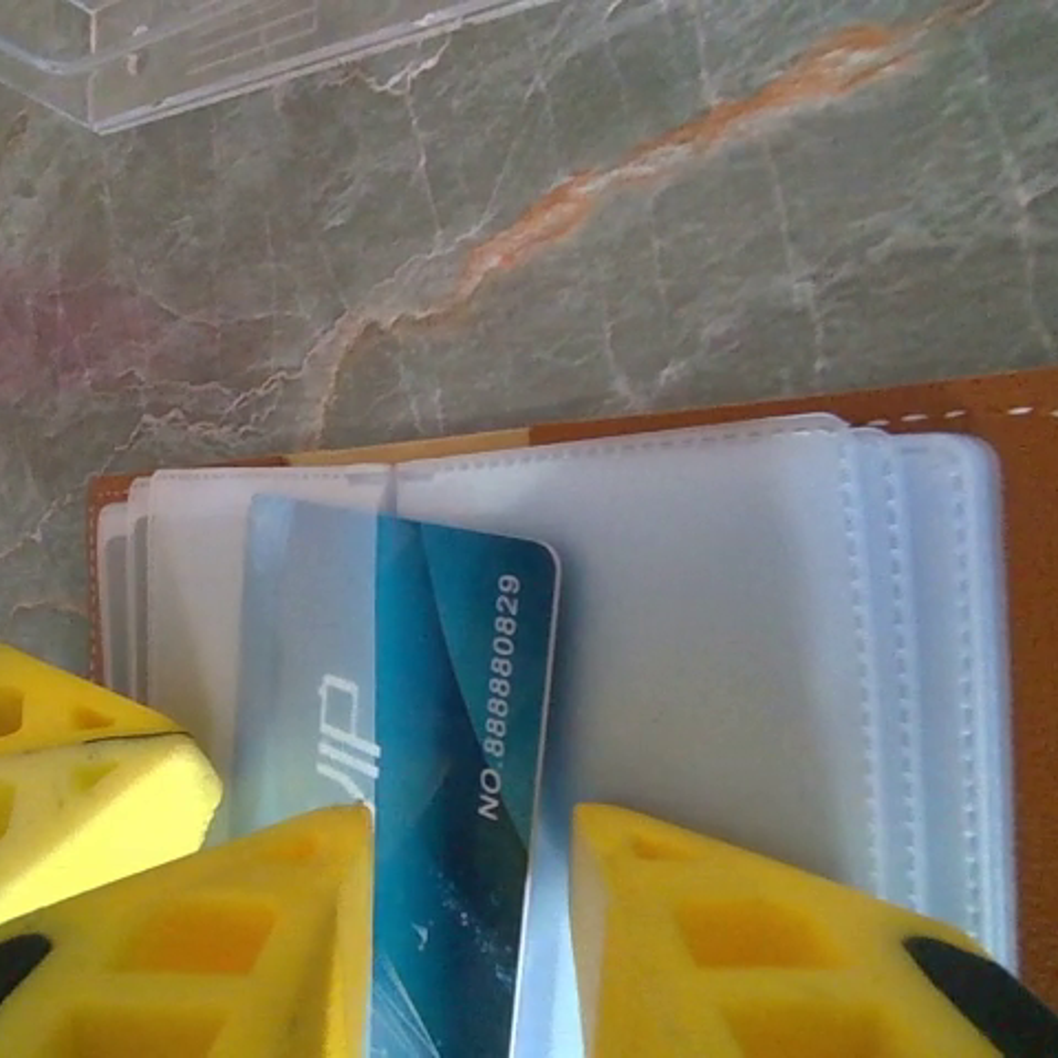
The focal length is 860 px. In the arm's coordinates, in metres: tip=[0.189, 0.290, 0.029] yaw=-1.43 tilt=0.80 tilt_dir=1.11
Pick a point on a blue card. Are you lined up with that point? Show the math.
Blue card: pixel (397, 638)
Spot straight below the gripper: (496, 835)
Gap right in the image ≈ -0.015 m
Gap up in the image ≈ 0.021 m
Image right, in the arm's axes = (cos(yaw), sin(yaw)) = (cos(-1.43), sin(-1.43)) = (0.140, -0.990)
Image up, in the arm's axes = (-sin(yaw), cos(yaw)) = (0.990, 0.140)
Move = gap right * image right + gap up * image up = -0.015 * (0.140, -0.990) + 0.021 * (0.990, 0.140) = (0.019, 0.018) m
New position = tip + move = (0.189, 0.290) + (0.019, 0.018) = (0.208, 0.308) m
Distance to move = sqrt(0.019^2 + 0.018^2) = 0.026 m
Lined up (within 0.02 m)? 0.026 >= 0.02, so no
